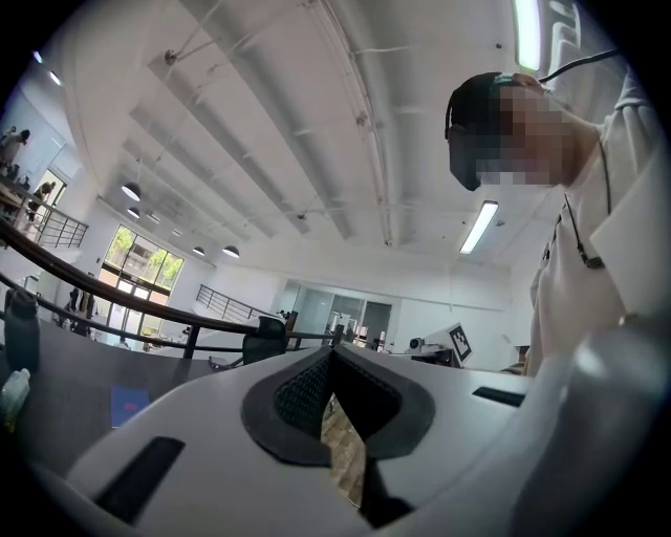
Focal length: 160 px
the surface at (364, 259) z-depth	153.7 inches
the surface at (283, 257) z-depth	194.9 inches
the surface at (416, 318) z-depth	114.6 inches
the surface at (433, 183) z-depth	81.1 inches
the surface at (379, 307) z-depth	185.6 inches
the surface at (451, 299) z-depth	107.9 inches
